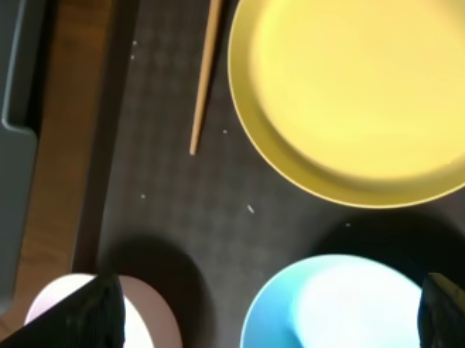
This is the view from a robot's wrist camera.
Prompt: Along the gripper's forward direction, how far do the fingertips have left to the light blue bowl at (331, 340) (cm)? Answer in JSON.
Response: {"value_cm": 13.5}

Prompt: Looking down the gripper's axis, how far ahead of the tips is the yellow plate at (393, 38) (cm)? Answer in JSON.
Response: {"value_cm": 20.6}

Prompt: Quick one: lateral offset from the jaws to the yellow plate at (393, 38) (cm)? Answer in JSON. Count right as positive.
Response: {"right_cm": 7.6}

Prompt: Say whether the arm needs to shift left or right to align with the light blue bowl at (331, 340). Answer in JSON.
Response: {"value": "right"}

